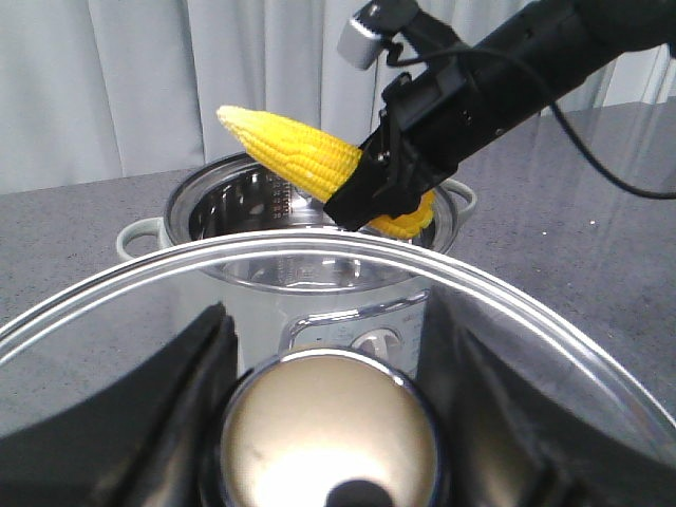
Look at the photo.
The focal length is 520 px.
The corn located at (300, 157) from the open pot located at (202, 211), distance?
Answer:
11.0 cm
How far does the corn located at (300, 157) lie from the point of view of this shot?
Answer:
37.9 cm
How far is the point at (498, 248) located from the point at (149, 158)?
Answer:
49.1 cm
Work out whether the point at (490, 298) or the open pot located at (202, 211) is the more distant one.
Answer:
the open pot located at (202, 211)
